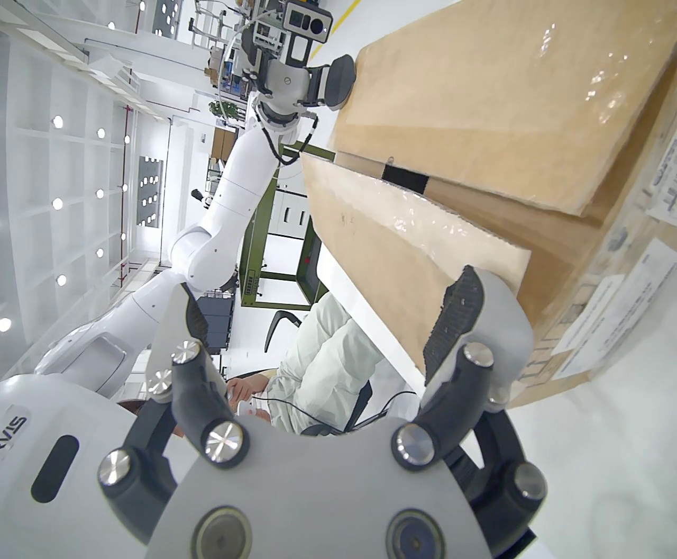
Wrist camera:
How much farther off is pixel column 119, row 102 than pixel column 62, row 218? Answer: 1110 mm.
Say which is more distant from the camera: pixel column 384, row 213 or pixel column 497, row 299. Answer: Pixel column 384, row 213.
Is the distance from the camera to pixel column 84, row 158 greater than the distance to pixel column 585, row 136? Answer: Yes.
